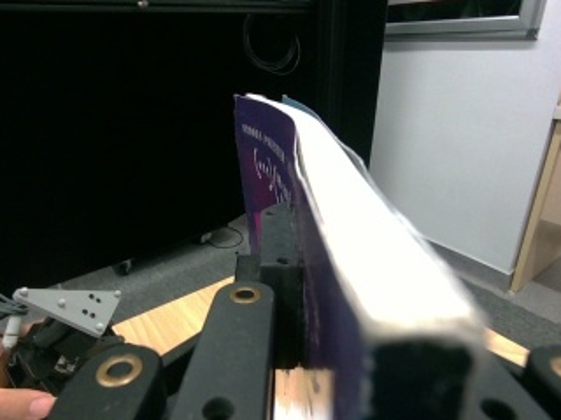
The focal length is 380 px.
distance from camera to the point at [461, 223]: 158 cm.
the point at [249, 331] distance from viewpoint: 6 cm.
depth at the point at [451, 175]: 156 cm.
